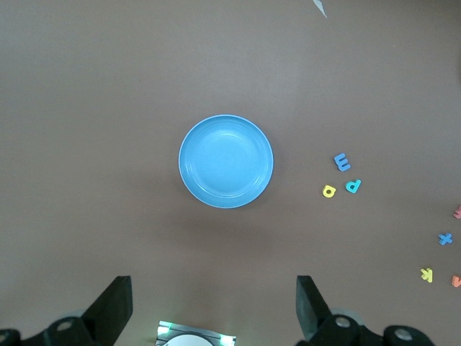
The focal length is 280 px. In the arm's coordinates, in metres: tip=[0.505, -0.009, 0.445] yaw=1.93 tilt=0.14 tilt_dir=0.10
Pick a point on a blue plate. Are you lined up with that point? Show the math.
Blue plate: at (226, 161)
Spot straight below the gripper: (235, 158)
Error right in the picture ≈ -0.019 m
Error up in the picture ≈ -0.007 m
Picture right, in the arm's axes = (cos(yaw), sin(yaw)) = (cos(1.93), sin(1.93)) = (-0.352, 0.936)
Picture up, in the arm's axes = (-sin(yaw), cos(yaw)) = (-0.936, -0.352)
Move = error right × picture right + error up × picture up = -0.019 × (-0.352, 0.936) + (-0.007) × (-0.936, -0.352) = (0.013, -0.015) m
Goal = tip + move = (0.505, -0.009) + (0.013, -0.015) = (0.518, -0.024) m
Distance to move = √(0.013² + (-0.015)²) = 0.01985 m
Lined up (within 0.02 m)? 0.01985 < 0.02, so yes
